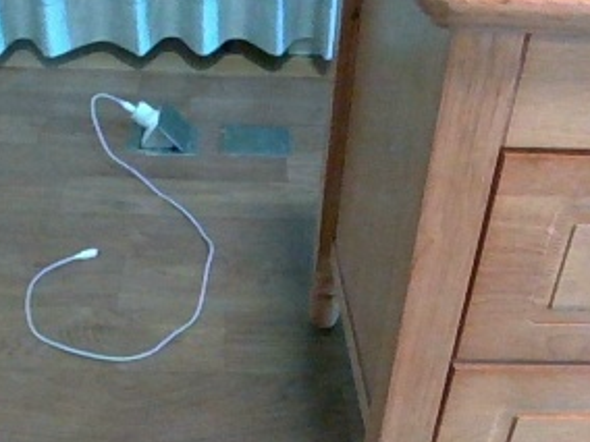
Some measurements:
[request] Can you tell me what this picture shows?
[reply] A white cable with a plug runs from an open floor outlet across a wood-look floor, with a pale curtain behind it and wooden furniture with drawers on the right.
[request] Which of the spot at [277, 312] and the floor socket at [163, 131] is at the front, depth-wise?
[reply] The spot at [277, 312]
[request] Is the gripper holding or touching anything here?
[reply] No gripper is visible in the photo, and nothing is seen being held.
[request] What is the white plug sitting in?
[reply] It is in the floor outlet with the raised lid, next to a closed flat cover.
